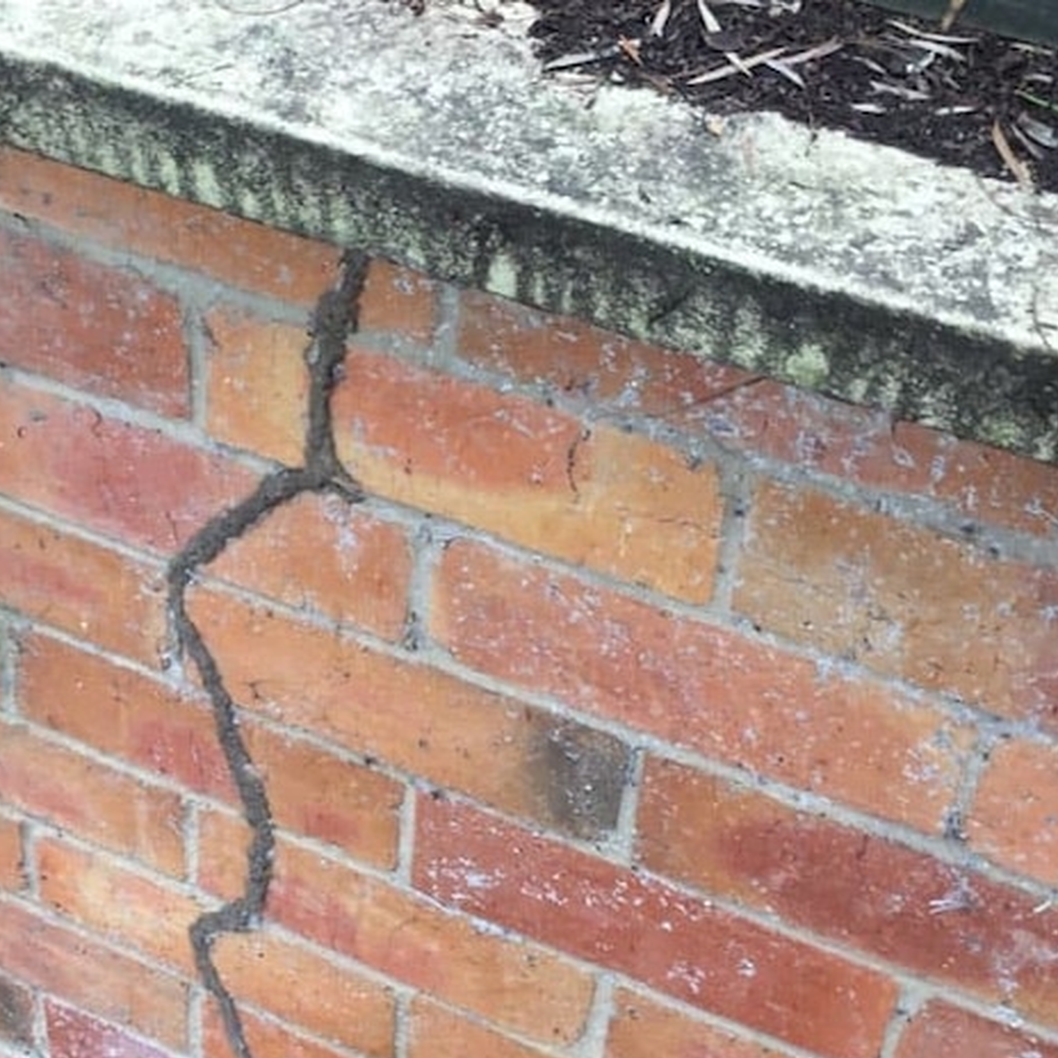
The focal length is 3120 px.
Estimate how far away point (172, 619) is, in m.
1.346
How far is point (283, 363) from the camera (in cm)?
122.3
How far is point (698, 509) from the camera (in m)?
1.170
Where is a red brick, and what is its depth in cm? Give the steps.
Pixel: (694, 682)
Edges: (434, 587), (954, 778)
Size in the image = √((954 − 434)² + (778 − 587)²) = 554 px
Actual size ≈ 21.7 cm
Distance = focal length × actual size / size in the image = 3120 × 21.7 / 554 = 122.2 cm
